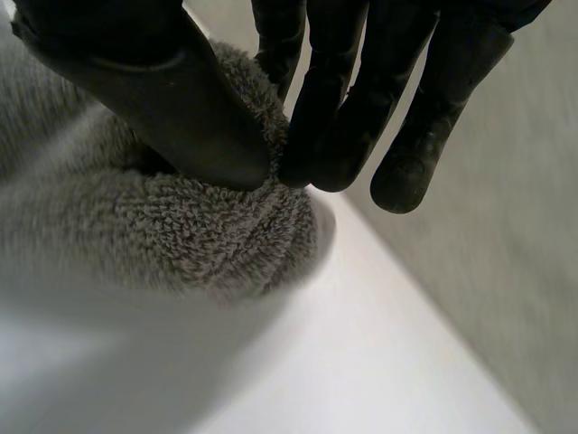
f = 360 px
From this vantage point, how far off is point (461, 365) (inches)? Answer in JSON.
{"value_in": 20.7}

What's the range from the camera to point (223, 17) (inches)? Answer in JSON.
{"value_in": 31.1}

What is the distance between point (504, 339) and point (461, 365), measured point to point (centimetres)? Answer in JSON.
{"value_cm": 7.6}

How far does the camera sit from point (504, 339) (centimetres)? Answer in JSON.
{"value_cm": 53.0}

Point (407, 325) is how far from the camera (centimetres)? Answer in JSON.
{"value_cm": 50.6}

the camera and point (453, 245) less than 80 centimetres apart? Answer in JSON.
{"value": true}

